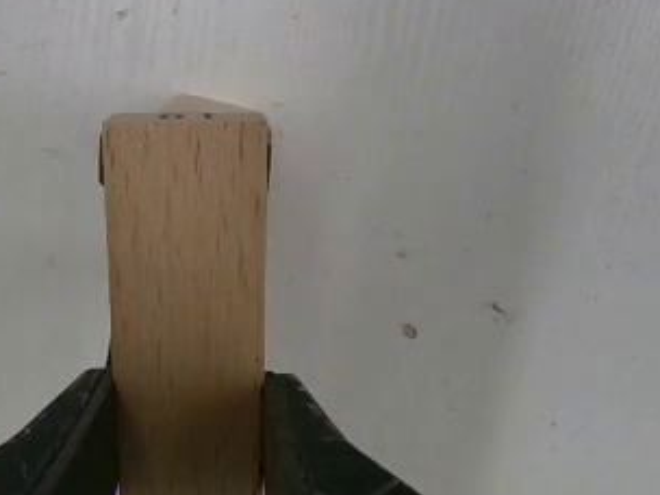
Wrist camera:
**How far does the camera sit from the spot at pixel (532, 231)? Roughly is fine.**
10 in

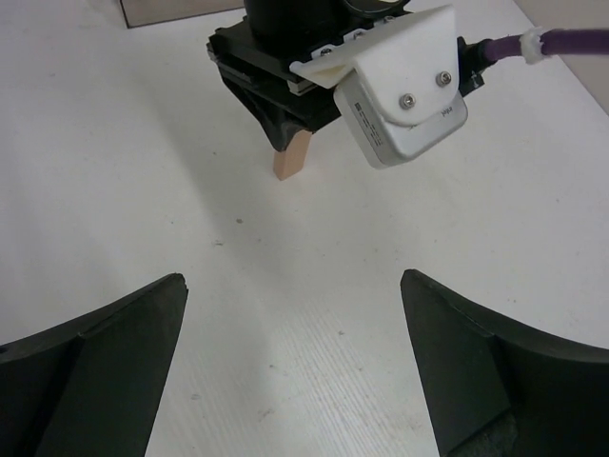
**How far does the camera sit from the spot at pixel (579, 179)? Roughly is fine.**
17 in

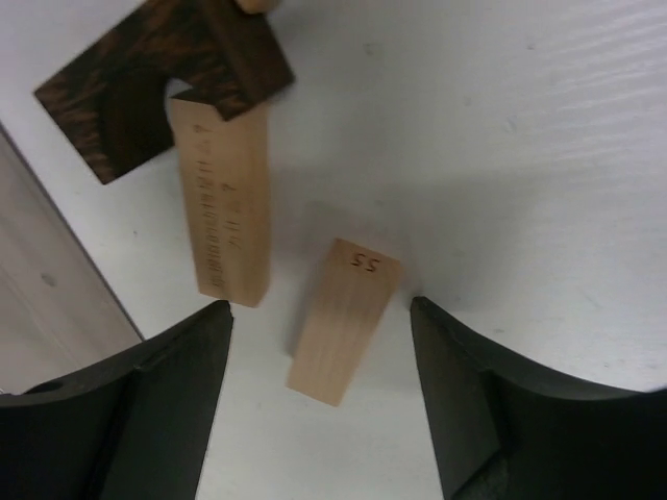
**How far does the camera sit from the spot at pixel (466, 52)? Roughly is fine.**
4 in

